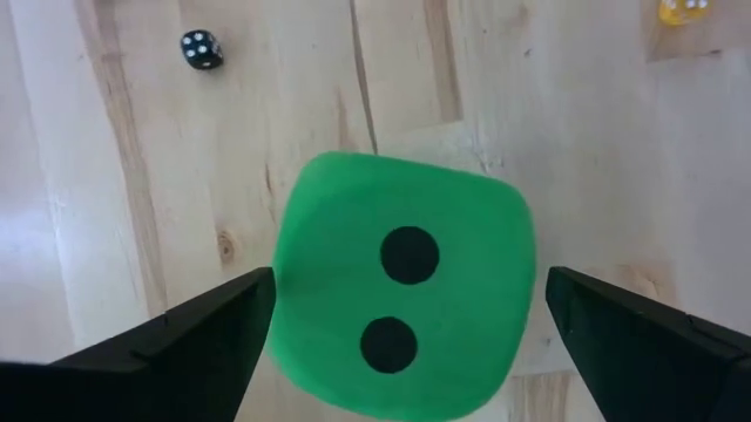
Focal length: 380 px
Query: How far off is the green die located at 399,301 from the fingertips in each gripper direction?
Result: 0.2 inches to the left / 0.2 inches down / 0.2 inches back
